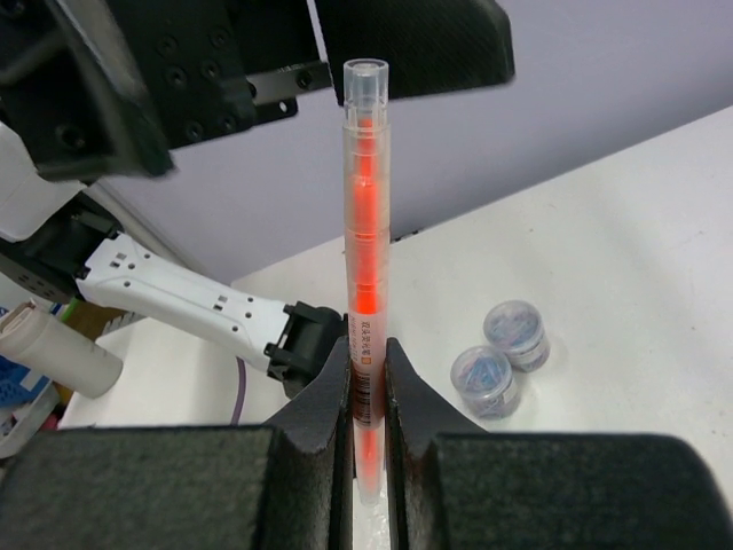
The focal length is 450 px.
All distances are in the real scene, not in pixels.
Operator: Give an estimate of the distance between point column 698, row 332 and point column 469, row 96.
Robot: 379 millimetres
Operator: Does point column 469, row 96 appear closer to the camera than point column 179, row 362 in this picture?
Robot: Yes
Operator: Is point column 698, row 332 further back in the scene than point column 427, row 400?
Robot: Yes
